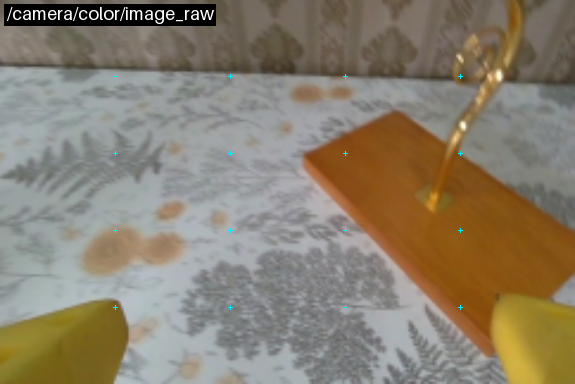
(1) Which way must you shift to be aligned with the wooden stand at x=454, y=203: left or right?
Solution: right
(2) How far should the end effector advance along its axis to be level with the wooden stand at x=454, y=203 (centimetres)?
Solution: 19.3
